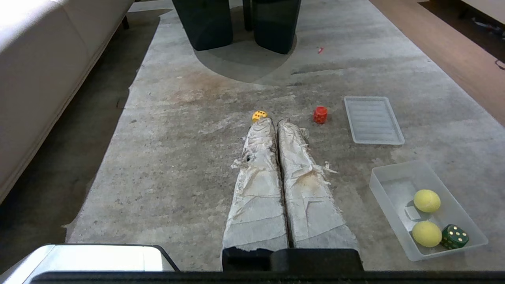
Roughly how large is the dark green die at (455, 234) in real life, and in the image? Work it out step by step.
Actual span ≈ 5.9 cm
Edges: (455, 225), (455, 248)
Span in the image = 248 - 225 = 23 px
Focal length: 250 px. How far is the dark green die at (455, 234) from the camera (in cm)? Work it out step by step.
Distance = focal length × actual span / span in the image = 250 × 5.9 / 23 = 64.1 cm
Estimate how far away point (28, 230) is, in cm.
78.6
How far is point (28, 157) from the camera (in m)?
0.793
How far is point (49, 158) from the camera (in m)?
0.978
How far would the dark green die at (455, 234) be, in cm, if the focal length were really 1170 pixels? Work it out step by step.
Distance = focal length × actual span / span in the image = 1170 × 5.9 / 23 = 300.1 cm
